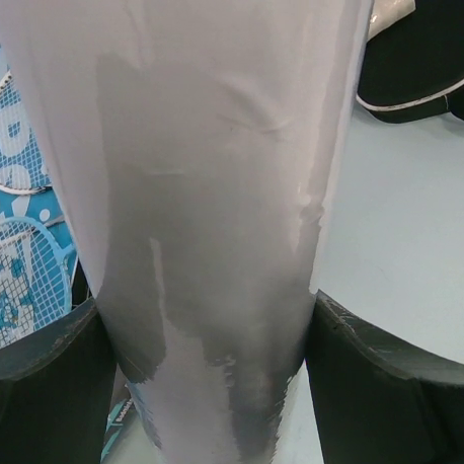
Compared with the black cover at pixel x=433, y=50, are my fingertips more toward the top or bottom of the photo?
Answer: bottom
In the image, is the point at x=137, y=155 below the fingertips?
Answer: no
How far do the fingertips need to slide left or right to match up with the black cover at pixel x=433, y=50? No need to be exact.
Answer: 168 mm to the right
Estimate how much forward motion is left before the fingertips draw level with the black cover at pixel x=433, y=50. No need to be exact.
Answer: approximately 227 mm
